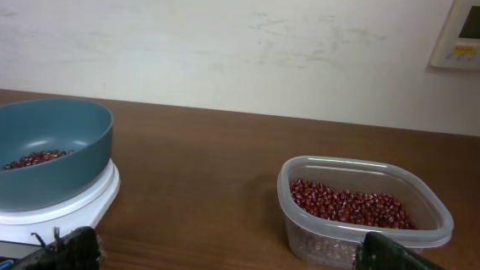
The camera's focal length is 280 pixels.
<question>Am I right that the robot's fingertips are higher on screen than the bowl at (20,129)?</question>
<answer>no</answer>
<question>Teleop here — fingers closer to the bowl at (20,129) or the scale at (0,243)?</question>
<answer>the scale</answer>
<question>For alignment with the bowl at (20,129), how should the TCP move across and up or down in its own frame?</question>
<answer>left by 27.4 cm and down by 5.8 cm</answer>
